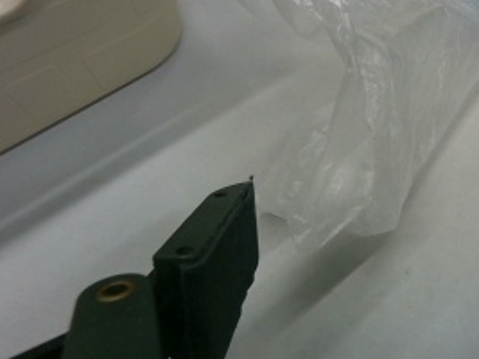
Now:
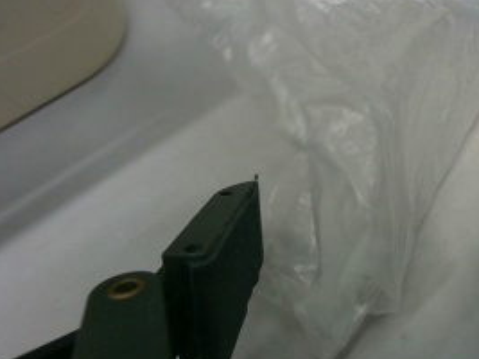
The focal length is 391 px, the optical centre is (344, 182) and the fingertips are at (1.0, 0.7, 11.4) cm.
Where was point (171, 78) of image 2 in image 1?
[216, 72]
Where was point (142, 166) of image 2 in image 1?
[191, 141]
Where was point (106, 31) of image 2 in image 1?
[169, 33]
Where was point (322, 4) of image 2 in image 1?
out of view
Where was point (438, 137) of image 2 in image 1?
[434, 118]
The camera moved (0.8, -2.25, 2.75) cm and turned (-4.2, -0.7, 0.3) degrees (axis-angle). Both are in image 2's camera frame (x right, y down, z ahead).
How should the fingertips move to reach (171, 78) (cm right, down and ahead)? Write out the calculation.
Match in image 1: (216, 72)
Lens distortion: small
Without the rotation = (216, 72) rotated by (4.2, 0.7, -0.3) degrees = (218, 42)
Disparity in x = 218 - 171 = 47 px
Pixels from centre = 218 - 344 = -126 px
Depth = (focal length * move right - pixels from centre * move ahead) / disparity = (391 * 0.8 - (-126) * 2.75) / 47 = (312.8 - (-346.5)) / 47 = 659.3 / 47 = 14.0 cm
Right of the camera = (x - centre x) * depth / focal length = (171 - 344) * 14.0 / 391 = -6.2 cm
Down from the camera = (y - centre y) * depth / focal length = (78 - 182) * 14.0 / 391 = -3.7 cm
Offset = (right, down, depth) - fingertips = (-6.2, -3.7, 14.0) - (1.0, 0.7, 11.4) = (-7.2, -4.4, 2.6) cm
Between the fingers? no
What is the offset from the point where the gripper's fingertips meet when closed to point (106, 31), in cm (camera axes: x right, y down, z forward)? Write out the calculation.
Match in image 1: (169, 33)
Lens distortion: small
Without the rotation = (169, 33) rotated by (4.2, 0.7, -0.3) degrees = (168, 1)
Disparity in x = 168 - 106 = 62 px
Pixels from centre = 168 - 344 = -176 px
Depth = (focal length * move right - pixels from centre * move ahead) / disparity = (391 * 0.8 - (-176) * 2.75) / 62 = (312.8 - (-484)) / 62 = 796.8 / 62 = 12.9 cm
Right of the camera = (x - centre x) * depth / focal length = (106 - 344) * 12.9 / 391 = -7.9 cm
Down from the camera = (y - centre y) * depth / focal length = (31 - 182) * 12.9 / 391 = -5.0 cm
Offset = (right, down, depth) - fingertips = (-7.9, -5.0, 12.9) - (1.0, 0.7, 11.4) = (-8.9, -5.7, 1.5) cm
Between the fingers? no
